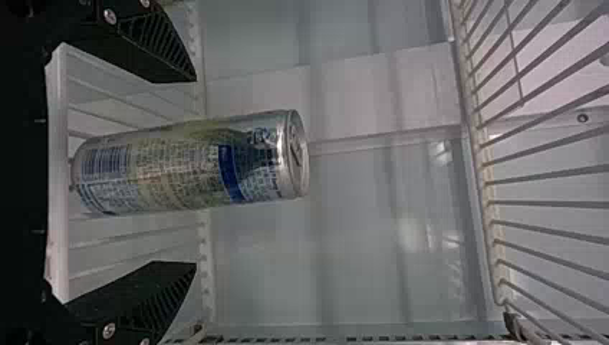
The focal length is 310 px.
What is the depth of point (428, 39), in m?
0.326
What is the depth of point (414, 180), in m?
0.310
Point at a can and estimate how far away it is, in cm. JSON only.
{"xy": [206, 163], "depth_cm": 16.5}
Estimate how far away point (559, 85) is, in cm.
28.6
